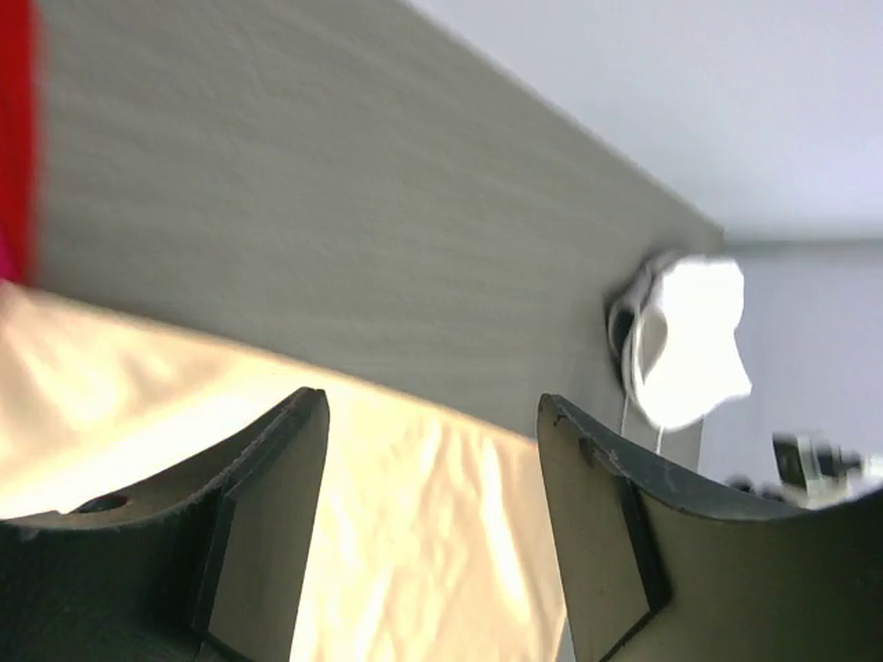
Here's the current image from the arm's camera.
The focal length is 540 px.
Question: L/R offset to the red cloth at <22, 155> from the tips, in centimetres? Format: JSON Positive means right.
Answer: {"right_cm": -13.7}

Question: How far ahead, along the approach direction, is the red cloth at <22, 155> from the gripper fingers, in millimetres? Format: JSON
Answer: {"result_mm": 81}

